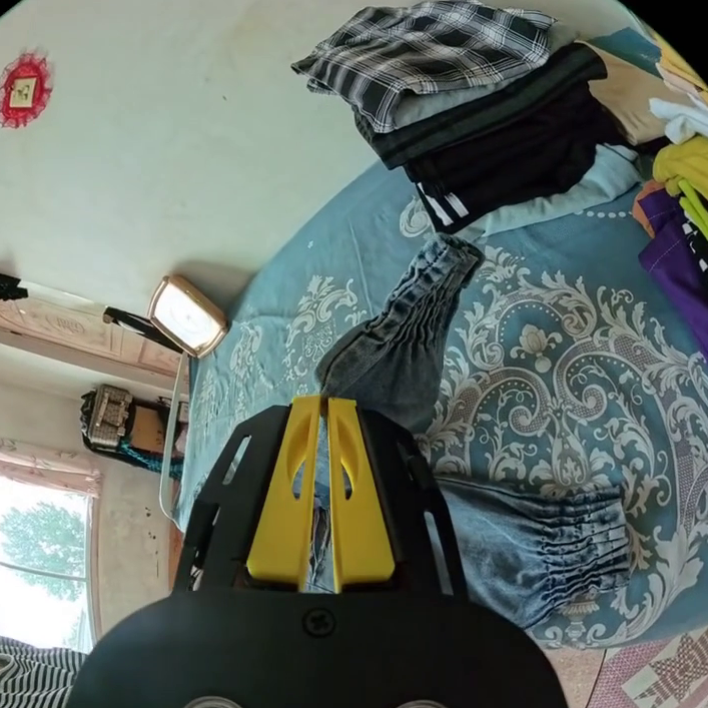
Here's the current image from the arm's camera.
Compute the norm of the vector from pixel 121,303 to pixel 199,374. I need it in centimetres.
59.8 cm
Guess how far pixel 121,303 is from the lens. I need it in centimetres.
118.9 cm
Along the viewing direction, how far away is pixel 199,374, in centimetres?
136.1 cm
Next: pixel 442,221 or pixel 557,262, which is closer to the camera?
Pixel 557,262
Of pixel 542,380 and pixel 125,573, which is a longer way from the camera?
Pixel 125,573
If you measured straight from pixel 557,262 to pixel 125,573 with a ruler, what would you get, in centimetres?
422.4 cm
